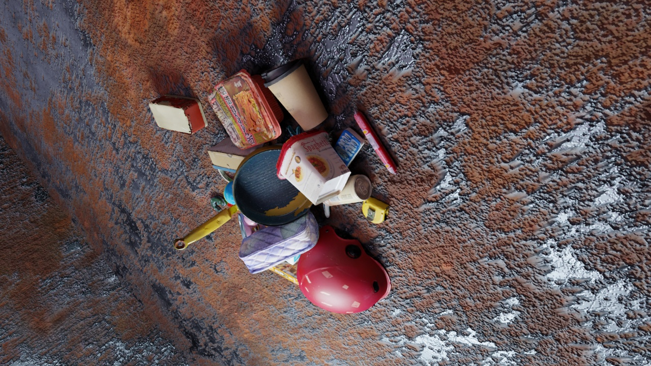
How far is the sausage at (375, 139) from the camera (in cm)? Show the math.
Edges: (355, 112), (395, 174)
Real size across the view ≈ 14.6 cm
Size in the image = √((395 − 355)² + (174 − 112)²) = 74 px
Focal length ≈ 470 px
Distance from the camera = focal length × real size ÷ size in the image = 470 × 14.6 ÷ 74 = 92.7 cm
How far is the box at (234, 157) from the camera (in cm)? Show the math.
Edges: (207, 152), (262, 145)
Real size across the view ≈ 14.0 cm
Size in the image = √((262 − 207)² + (152 − 145)²) = 55 px
Distance from the camera = focal length × real size ÷ size in the image = 470 × 14.0 ÷ 55 = 119.6 cm
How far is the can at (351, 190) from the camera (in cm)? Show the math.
Edges: (330, 205), (362, 174)
Real size across the view ≈ 9.8 cm
Size in the image = √((362 − 330)² + (205 − 174)²) = 45 px
Distance from the camera = focal length × real size ÷ size in the image = 470 × 9.8 ÷ 45 = 102.4 cm
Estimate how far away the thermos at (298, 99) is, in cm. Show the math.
Edges: (280, 66), (311, 129)
Real size across the view ≈ 14.2 cm
Size in the image = √((311 − 280)² + (129 − 66)²) = 70 px
Distance from the camera = focal length × real size ÷ size in the image = 470 × 14.2 ÷ 70 = 95.3 cm
